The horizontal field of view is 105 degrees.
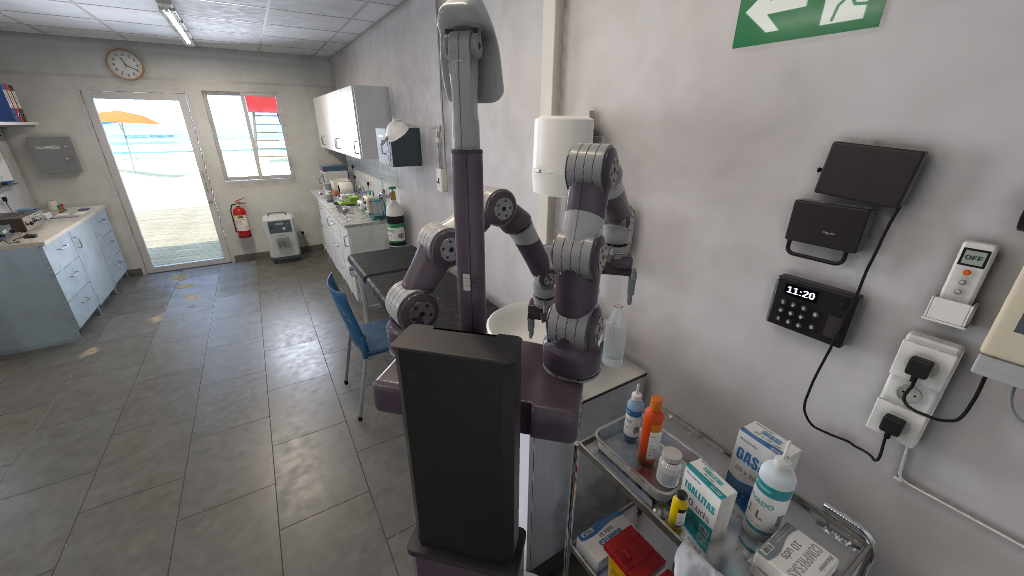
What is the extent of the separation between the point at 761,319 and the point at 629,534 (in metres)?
0.81

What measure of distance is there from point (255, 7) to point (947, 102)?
3948mm

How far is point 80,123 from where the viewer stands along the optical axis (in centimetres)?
422.3

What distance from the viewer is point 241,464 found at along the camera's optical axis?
2.20 meters

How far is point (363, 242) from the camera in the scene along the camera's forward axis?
3.80m

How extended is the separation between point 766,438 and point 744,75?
3.114 ft

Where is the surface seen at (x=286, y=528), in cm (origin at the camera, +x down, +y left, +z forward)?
(112.4, 105.4, 185.2)

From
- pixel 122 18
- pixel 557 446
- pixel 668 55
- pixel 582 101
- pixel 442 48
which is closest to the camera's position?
pixel 442 48

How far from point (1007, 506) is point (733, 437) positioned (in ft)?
1.85

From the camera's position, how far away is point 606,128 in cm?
147.5

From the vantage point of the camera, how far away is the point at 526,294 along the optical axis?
2.20 metres

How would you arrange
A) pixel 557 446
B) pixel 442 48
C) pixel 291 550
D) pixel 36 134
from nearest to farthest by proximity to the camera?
pixel 442 48 < pixel 557 446 < pixel 291 550 < pixel 36 134

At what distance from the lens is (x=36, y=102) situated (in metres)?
4.02

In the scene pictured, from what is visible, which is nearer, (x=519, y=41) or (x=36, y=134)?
(x=519, y=41)

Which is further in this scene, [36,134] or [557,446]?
[36,134]

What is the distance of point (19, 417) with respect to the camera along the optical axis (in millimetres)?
2541

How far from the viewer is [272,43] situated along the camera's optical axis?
170.13 inches

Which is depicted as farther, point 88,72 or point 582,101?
point 88,72

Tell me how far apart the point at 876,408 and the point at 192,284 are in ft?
19.40

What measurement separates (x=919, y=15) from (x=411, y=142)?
2.84 metres

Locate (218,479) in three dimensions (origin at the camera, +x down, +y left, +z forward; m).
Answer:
(1.018, 1.560, 2.105)

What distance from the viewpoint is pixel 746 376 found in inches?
47.34

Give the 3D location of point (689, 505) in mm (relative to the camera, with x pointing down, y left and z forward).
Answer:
(554, -452, 1010)
